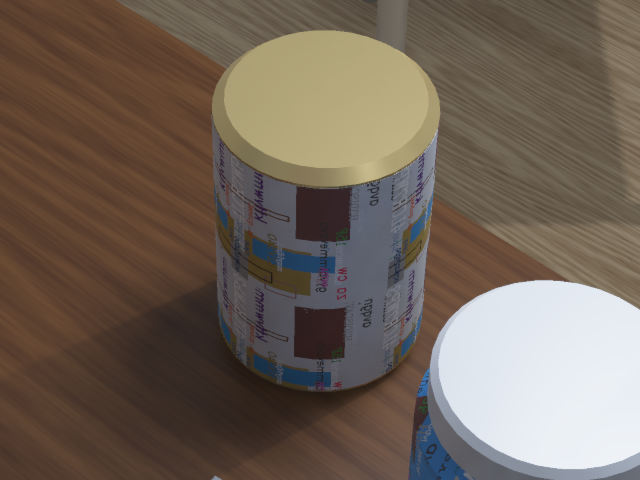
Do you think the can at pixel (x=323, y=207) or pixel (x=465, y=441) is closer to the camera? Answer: pixel (x=465, y=441)
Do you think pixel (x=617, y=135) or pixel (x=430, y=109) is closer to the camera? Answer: pixel (x=430, y=109)
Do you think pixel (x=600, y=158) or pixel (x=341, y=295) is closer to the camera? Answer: pixel (x=341, y=295)
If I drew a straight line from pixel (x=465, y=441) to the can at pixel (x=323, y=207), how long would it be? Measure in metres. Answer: I get 0.15 meters.
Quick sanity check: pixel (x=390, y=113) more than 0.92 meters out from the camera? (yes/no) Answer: No
